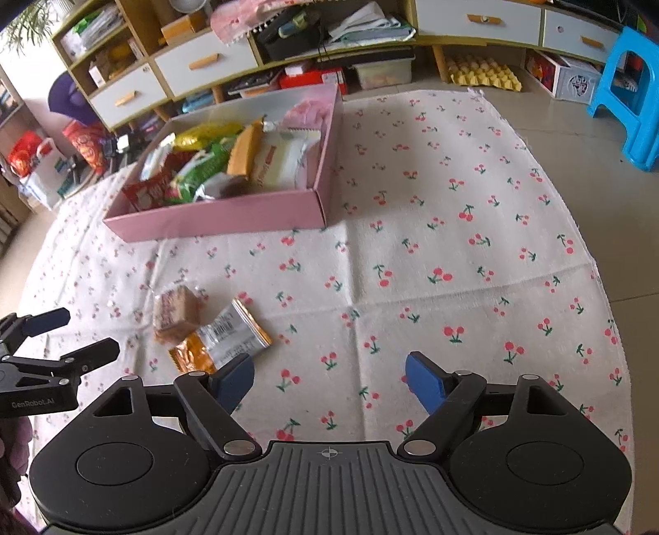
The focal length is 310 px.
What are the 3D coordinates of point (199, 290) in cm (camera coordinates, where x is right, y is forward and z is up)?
(-11.3, 24.9, -0.6)

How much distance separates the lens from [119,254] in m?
0.296

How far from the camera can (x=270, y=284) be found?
237 mm

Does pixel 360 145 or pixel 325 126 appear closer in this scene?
pixel 325 126

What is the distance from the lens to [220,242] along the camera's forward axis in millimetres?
272

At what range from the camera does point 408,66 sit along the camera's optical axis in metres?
0.870

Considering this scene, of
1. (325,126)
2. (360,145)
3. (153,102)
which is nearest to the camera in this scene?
(325,126)

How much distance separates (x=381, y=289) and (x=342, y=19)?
1052 mm

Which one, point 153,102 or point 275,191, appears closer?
point 275,191

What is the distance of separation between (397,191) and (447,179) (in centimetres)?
4.9

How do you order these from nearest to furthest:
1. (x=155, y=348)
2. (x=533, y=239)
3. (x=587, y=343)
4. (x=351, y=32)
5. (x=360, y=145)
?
(x=587, y=343), (x=533, y=239), (x=155, y=348), (x=360, y=145), (x=351, y=32)

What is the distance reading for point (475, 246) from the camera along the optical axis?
21.5 cm

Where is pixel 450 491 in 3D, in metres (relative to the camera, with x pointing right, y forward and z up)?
(0.021, 0.042, -0.037)

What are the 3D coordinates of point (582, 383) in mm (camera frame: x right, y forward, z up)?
(163, 142, -65)

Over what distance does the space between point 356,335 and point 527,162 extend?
23.0cm

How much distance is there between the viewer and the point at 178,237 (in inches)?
11.18

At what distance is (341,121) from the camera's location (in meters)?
0.330

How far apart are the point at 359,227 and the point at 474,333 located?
122mm

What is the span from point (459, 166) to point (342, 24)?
0.895 m

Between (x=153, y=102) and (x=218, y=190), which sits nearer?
(x=218, y=190)

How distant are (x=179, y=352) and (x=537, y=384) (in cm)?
22.7

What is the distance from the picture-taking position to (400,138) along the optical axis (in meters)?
0.296

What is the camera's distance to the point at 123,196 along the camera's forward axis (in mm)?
291
